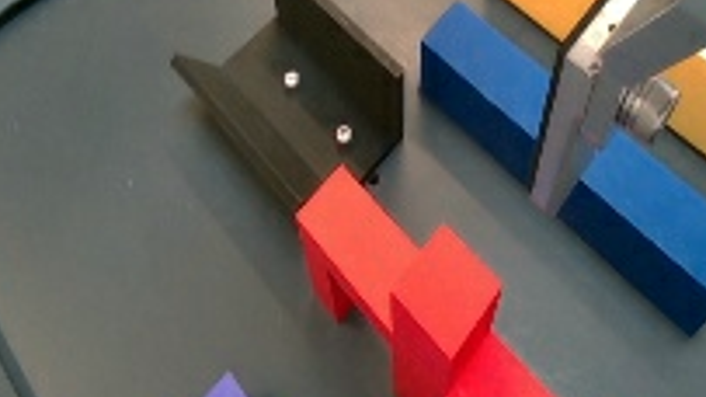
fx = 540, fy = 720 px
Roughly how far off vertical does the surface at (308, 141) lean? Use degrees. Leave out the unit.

90

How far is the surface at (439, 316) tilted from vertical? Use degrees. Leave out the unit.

90

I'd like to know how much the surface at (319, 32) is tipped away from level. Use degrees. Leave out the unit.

89

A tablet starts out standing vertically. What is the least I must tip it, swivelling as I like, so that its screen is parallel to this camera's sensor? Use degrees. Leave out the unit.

59

